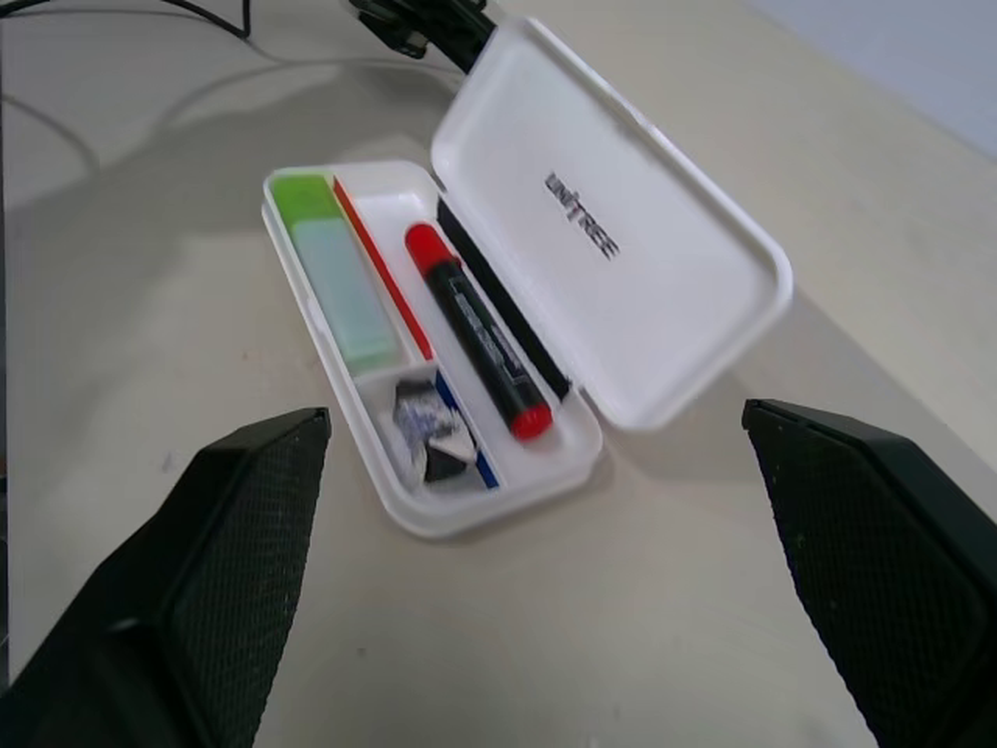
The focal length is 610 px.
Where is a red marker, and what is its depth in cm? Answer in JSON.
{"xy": [517, 398], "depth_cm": 23.3}
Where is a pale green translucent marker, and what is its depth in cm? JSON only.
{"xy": [320, 232], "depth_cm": 27.2}
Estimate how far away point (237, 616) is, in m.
0.07
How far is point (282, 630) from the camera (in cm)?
7.9
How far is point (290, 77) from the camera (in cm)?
37.1
